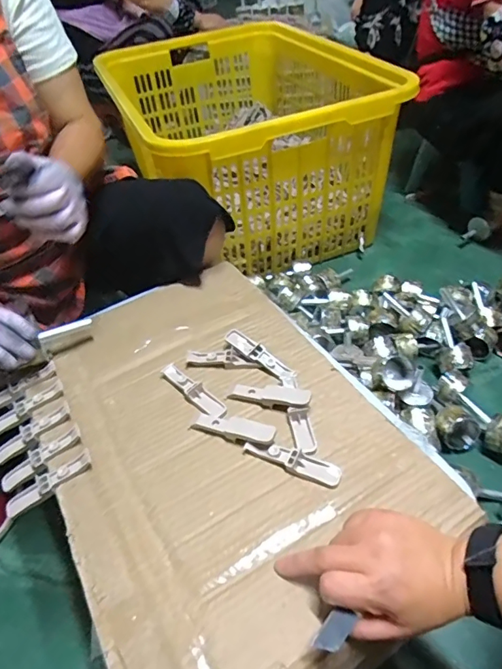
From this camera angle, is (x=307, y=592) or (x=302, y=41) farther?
(x=302, y=41)

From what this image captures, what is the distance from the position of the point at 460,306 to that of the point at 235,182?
1.701ft

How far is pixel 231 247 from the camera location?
3.599 feet

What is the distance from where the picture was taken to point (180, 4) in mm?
1698

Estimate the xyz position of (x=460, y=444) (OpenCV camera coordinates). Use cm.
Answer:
(35.2, 18.5, 80.1)

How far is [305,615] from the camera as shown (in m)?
0.38

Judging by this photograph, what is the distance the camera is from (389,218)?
1343mm

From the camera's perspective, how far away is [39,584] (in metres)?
0.70

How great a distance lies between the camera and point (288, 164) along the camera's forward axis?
101.2cm

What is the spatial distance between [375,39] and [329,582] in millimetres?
1602

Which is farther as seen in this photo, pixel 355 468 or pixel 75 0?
pixel 75 0

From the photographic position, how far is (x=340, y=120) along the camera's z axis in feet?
3.15

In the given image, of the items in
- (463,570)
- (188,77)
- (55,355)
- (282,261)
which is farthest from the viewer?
(188,77)

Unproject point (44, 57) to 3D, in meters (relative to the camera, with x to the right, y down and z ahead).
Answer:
(-0.297, -0.399, 0.685)

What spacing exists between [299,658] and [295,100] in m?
1.67

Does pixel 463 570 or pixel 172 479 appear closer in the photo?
pixel 463 570

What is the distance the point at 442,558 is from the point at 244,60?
64.40 inches

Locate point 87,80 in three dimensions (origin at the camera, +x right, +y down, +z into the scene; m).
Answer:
(-0.571, -0.885, 1.660)

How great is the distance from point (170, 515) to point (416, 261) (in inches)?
39.48

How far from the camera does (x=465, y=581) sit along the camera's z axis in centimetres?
35.9

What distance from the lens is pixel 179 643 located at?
37.3 cm

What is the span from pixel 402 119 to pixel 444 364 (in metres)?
0.79

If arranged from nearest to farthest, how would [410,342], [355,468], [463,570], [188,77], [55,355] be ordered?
[463,570] → [355,468] → [55,355] → [410,342] → [188,77]
